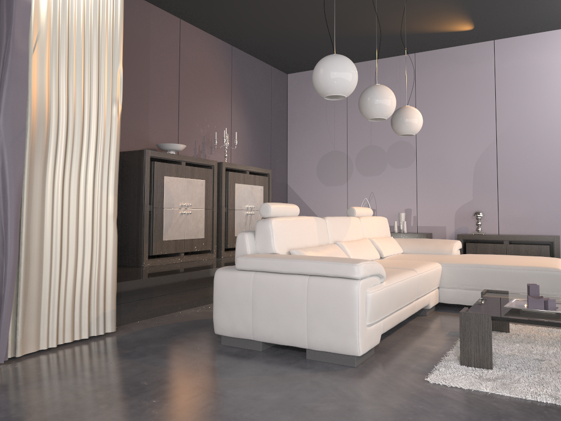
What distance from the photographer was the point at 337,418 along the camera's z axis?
189cm

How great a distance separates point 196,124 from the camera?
5667 millimetres

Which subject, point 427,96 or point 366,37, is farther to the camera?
point 427,96

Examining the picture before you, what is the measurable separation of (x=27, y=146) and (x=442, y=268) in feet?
10.3

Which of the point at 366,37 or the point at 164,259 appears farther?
the point at 366,37

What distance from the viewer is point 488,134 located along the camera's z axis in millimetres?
6084

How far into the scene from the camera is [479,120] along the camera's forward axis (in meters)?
6.14

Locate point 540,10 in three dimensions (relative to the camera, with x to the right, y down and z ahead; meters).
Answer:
(2.82, -2.17, 5.16)

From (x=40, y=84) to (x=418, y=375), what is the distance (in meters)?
2.54

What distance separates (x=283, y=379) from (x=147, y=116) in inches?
138

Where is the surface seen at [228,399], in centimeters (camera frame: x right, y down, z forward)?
(-22, 79, 207)

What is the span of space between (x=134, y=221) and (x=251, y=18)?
2.65m

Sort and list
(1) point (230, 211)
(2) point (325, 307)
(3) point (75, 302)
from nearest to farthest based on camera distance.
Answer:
(2) point (325, 307) < (3) point (75, 302) < (1) point (230, 211)

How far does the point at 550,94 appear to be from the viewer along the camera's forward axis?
5743 mm

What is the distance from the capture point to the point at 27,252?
2668 mm

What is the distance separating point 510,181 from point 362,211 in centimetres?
247

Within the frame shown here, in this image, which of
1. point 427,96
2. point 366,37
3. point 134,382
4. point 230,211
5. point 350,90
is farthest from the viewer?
point 427,96

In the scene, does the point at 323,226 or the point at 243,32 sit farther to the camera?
the point at 243,32

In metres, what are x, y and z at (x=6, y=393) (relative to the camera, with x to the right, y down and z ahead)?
(-1.18, 0.79, 2.13)

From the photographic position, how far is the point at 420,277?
3408mm

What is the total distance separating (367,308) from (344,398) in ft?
1.91

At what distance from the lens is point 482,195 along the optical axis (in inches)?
241

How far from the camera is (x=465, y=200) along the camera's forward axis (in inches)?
245
